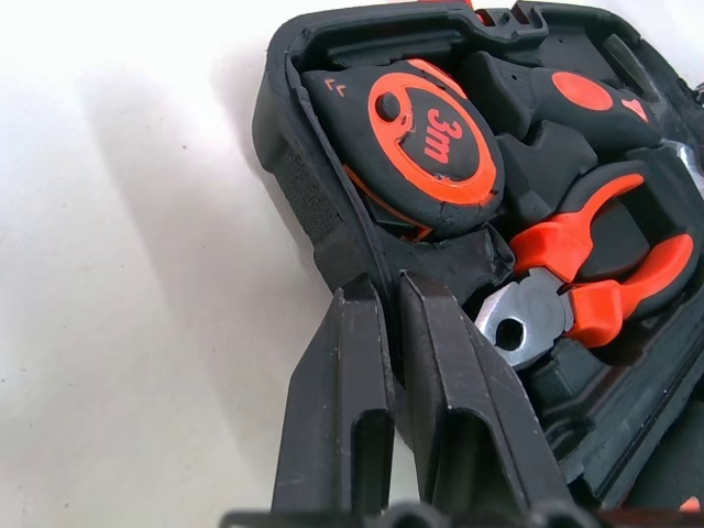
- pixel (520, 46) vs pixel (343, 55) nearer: Pixel (343, 55).
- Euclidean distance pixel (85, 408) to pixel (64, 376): 0.3 inches.
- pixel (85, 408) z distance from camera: 3.8 inches.
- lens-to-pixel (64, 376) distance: 3.8 inches.
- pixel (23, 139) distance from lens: 4.2 inches.
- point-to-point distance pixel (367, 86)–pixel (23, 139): 3.4 inches.
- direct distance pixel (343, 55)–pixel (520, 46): 3.1 inches.
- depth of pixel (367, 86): 4.3 inches.
